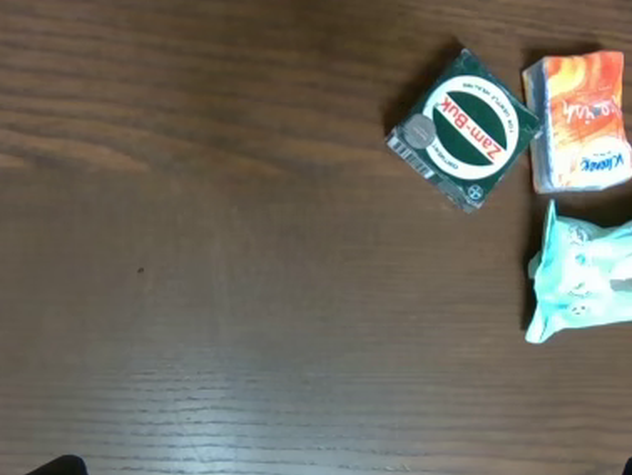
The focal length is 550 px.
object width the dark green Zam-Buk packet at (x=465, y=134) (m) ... 0.061
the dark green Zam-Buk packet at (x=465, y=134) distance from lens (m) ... 0.297
